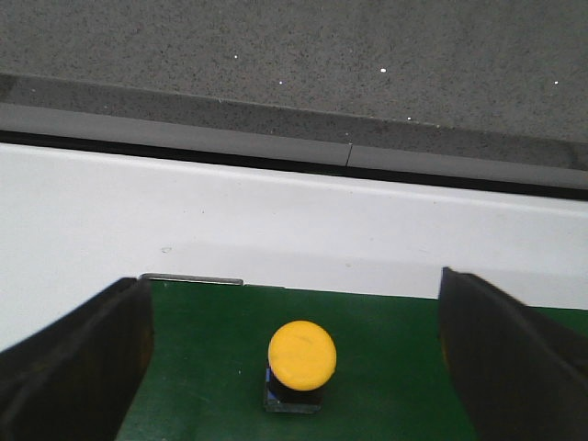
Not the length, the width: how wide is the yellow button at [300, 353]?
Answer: 3.8 cm
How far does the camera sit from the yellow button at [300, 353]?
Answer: 25.2 cm
